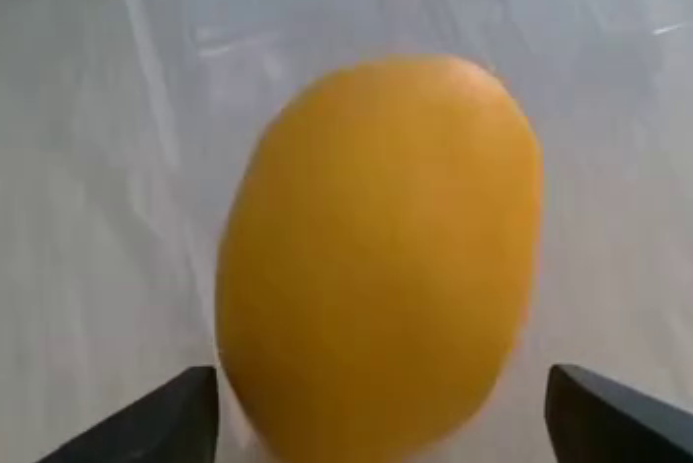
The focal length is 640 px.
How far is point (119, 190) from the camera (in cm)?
16.1
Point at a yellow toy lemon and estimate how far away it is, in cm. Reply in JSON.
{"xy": [382, 235], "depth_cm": 9.2}
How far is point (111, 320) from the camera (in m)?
0.147
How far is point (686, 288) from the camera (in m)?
0.144
